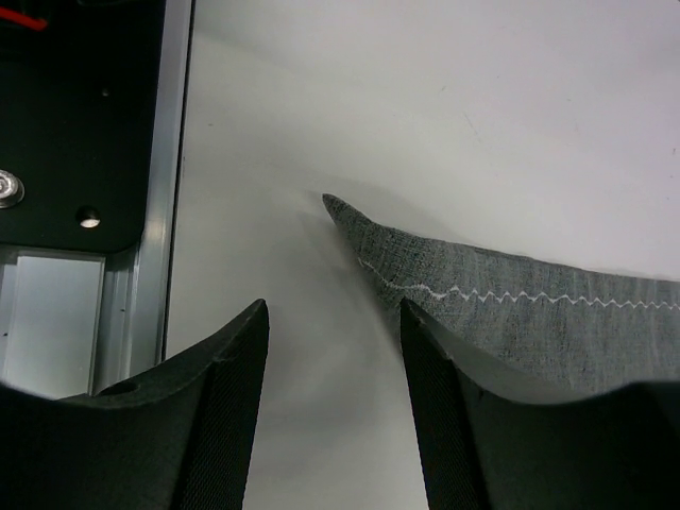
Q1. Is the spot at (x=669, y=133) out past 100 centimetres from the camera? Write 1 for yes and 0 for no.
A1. 0

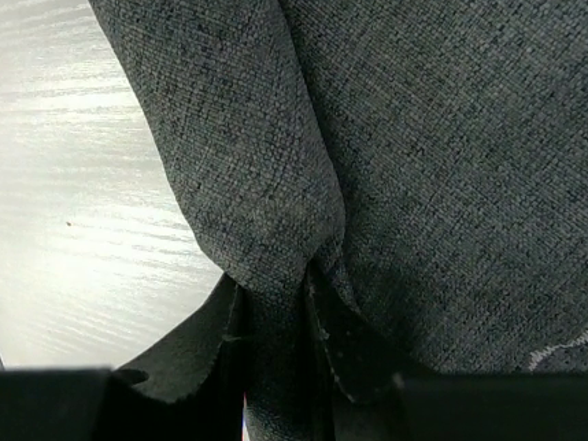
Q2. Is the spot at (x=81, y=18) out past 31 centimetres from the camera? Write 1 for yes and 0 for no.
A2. 0

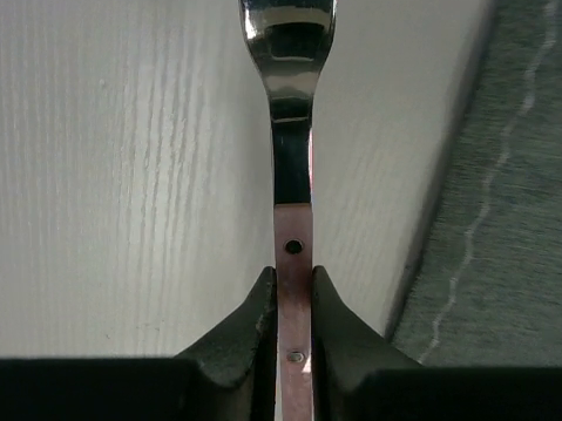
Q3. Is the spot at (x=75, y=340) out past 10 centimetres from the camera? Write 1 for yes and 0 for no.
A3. 1

